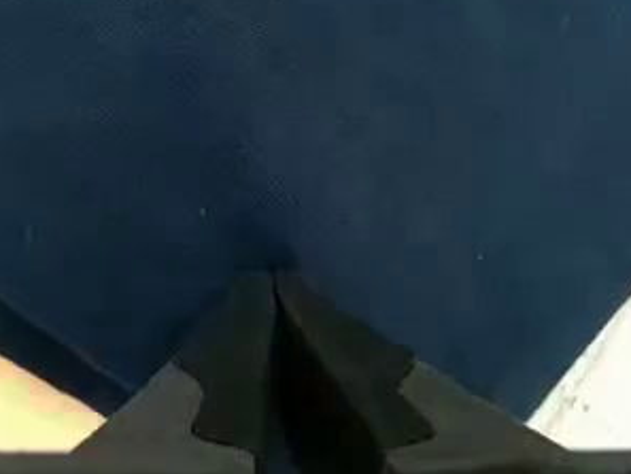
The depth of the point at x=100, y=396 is 11.1 centimeters.
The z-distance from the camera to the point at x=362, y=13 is 11.0 centimeters.
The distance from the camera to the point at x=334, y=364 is 7.6 centimeters.
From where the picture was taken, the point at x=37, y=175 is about 9.4 centimeters away.
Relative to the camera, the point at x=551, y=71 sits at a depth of 12.9 centimeters.
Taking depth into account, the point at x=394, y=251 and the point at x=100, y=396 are 5.5 centimeters apart.
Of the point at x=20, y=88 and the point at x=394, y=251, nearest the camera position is the point at x=20, y=88.
